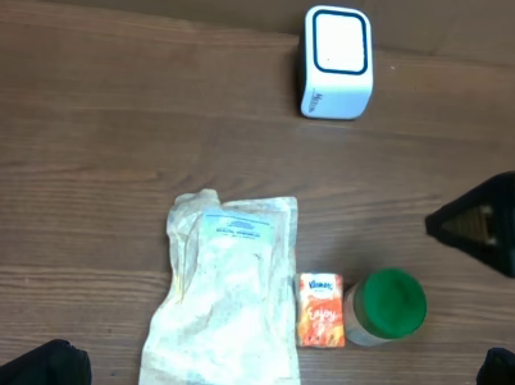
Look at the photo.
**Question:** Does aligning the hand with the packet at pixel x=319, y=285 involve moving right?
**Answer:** yes

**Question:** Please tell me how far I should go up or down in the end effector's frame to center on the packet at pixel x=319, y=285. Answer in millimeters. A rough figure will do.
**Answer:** down: 186 millimeters

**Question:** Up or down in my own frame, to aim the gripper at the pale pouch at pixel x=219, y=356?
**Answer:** down

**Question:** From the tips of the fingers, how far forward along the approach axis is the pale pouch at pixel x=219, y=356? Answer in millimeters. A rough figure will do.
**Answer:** about 232 millimeters

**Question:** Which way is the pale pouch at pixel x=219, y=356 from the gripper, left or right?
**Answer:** left

